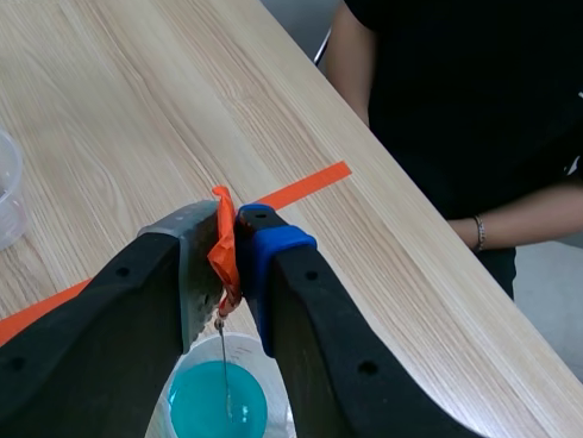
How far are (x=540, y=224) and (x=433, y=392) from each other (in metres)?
0.37

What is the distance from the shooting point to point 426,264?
0.52m

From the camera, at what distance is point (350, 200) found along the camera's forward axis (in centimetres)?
53.3

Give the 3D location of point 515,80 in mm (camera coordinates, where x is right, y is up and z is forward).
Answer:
(268, 166, 558)

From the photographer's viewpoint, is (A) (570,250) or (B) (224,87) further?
(A) (570,250)

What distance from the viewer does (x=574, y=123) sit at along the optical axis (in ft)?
1.84

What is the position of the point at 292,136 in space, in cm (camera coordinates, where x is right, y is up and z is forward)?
(0.0, 9.9, 55.5)

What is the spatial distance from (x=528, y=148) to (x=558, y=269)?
43.14 inches

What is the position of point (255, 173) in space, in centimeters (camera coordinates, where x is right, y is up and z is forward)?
(-4.1, 5.1, 51.8)

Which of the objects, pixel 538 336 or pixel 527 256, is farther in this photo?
pixel 527 256

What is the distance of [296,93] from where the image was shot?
0.59 m

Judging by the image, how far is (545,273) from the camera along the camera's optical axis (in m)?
1.50

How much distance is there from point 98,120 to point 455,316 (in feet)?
1.43

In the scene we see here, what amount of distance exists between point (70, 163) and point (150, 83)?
13.9 cm

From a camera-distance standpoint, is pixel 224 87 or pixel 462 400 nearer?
pixel 462 400

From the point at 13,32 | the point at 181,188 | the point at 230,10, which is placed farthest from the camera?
the point at 230,10

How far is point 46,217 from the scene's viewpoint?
17.02 inches

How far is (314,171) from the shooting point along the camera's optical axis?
53.9 cm

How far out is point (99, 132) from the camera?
1.606ft

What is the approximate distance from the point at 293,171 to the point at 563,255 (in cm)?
136.8

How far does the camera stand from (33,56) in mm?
513

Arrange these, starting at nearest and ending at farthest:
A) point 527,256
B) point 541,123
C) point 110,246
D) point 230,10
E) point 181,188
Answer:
point 110,246 → point 181,188 → point 541,123 → point 230,10 → point 527,256

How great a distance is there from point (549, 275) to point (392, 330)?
1251 millimetres
